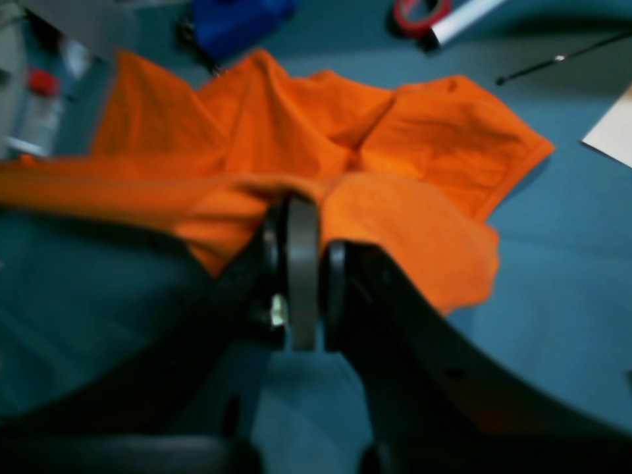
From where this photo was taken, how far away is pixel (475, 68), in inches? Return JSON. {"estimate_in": 11.5}
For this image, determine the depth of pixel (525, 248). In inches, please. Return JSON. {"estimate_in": 10.1}
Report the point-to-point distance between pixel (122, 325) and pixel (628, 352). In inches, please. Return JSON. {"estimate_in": 18.1}
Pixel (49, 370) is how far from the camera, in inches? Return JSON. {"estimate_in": 17.7}
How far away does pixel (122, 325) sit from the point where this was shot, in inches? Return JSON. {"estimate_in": 16.2}
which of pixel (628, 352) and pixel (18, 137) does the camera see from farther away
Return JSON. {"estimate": "pixel (18, 137)"}
